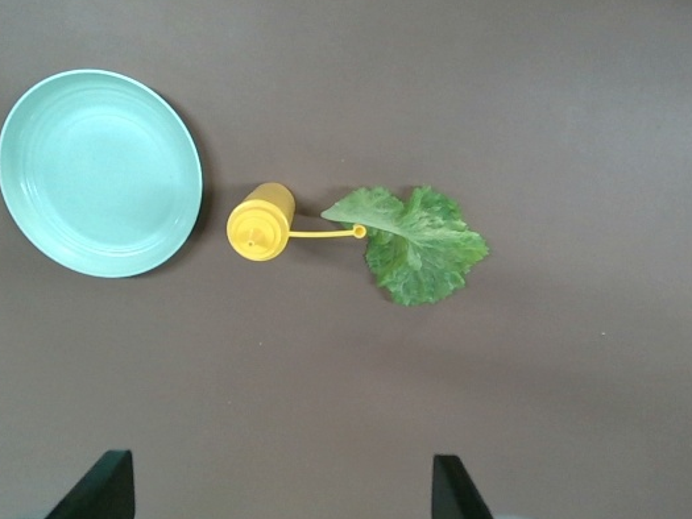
**I want to know how far the spot at pixel [174, 509] is from the camera. Roughly is fine.**
61 centimeters.

**depth of the spot at pixel [140, 241]
Roughly is fine.**
52 centimeters.

**Find the real distance, not the image one, between the spot at pixel [140, 241] and the spot at pixel [174, 509]. Roughly is fine.**
34 centimeters.

**Estimate depth: the spot at pixel [278, 140]. Roughly is fine.**
51 centimeters.

**What's the z-distance of the spot at pixel [311, 387] from the camera? Roughly is fine.**
58 centimeters.

**Guess how far the spot at pixel [219, 104] is from the lens. Roughly is fine.**
50 centimeters.

**What distance is the spot at pixel [50, 390] from the camera at? Roughly is fine.**
57 centimeters.

**Need depth of the spot at pixel [505, 244] from the camera. Roughly is fine.**
54 centimeters.

